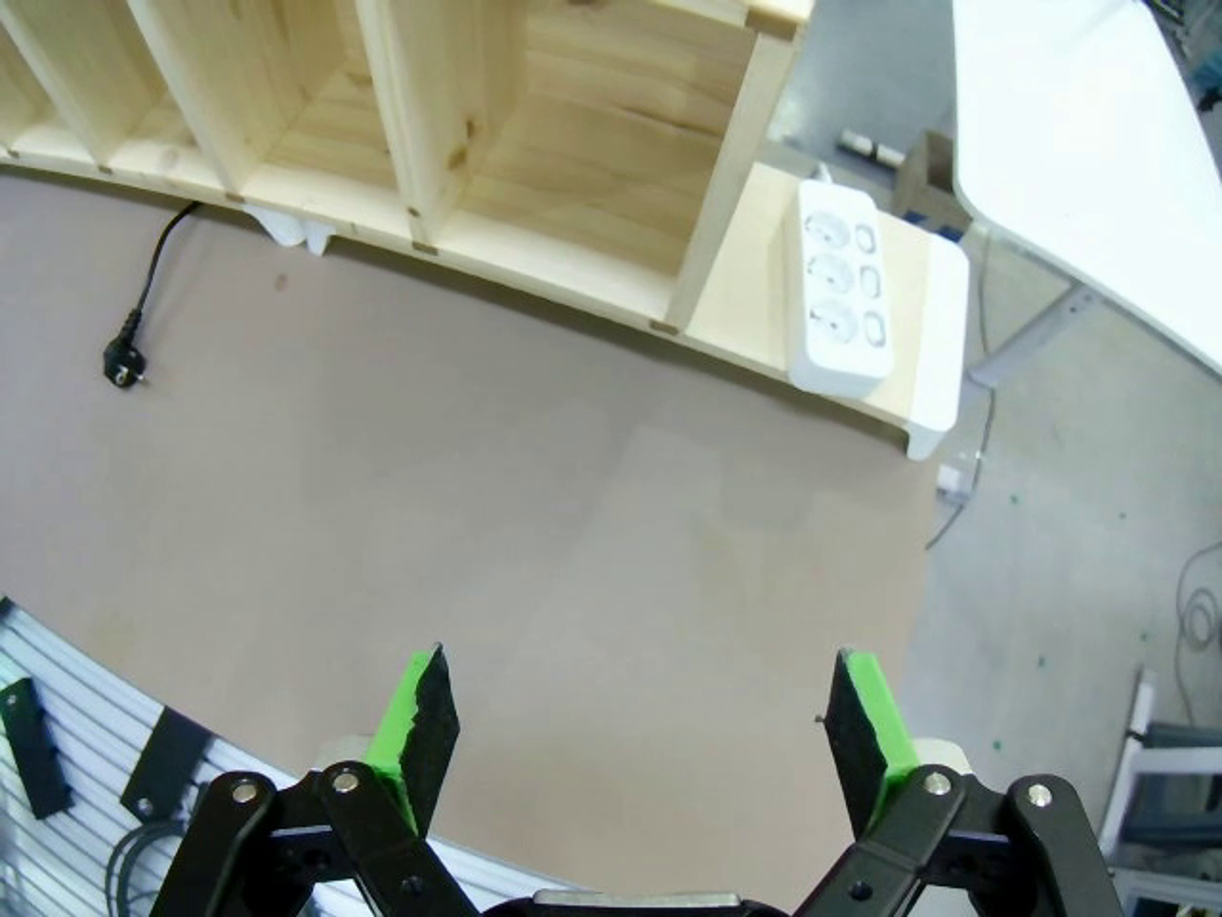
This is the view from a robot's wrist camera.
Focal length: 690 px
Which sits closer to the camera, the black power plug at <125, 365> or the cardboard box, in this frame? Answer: The black power plug.
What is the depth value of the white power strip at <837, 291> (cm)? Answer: 48.5 cm.
